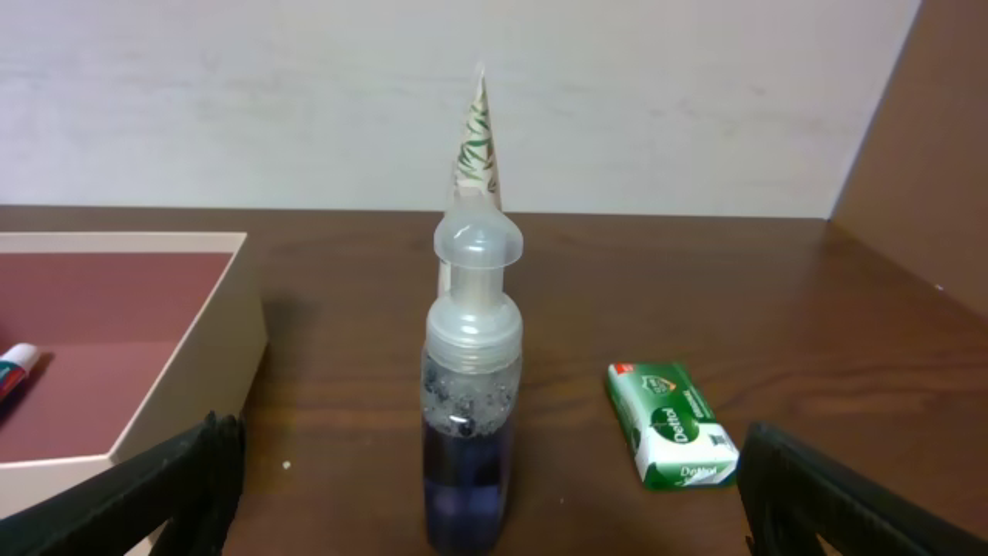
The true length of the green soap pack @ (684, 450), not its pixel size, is 85 mm.
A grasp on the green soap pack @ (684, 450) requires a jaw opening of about 53 mm.
